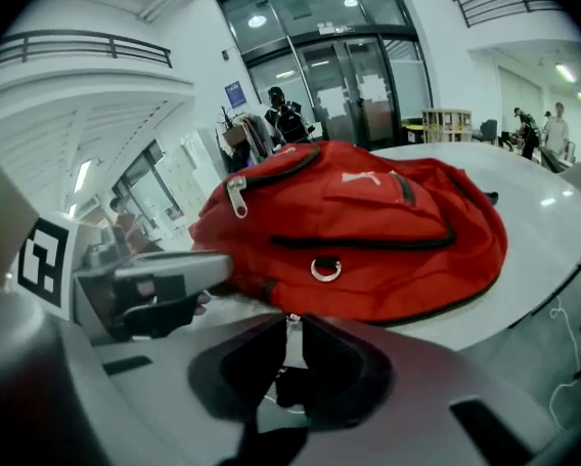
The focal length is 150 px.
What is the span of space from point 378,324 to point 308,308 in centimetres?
7.1

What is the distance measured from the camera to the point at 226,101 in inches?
85.59

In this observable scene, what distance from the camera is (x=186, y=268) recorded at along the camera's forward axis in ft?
0.349

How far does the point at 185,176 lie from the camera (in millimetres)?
2653

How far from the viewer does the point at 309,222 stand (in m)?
0.152

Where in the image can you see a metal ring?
[325, 268]

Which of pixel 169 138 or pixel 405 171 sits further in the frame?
pixel 169 138

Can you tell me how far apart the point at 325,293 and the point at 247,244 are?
10.3 cm

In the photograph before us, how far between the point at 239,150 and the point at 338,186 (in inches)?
103.81

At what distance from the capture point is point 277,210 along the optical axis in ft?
0.511

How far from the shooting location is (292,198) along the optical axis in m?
0.159

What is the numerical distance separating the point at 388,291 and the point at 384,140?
3667mm

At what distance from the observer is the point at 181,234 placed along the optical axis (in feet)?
11.790

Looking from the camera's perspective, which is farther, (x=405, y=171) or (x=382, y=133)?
(x=382, y=133)

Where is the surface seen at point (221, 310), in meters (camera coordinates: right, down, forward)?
(-0.095, 0.106, 0.187)

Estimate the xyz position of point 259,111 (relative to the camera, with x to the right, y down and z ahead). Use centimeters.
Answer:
(-52.4, -206.7, 221.9)

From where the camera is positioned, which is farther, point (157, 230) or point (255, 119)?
point (157, 230)

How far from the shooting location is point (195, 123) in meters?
2.360
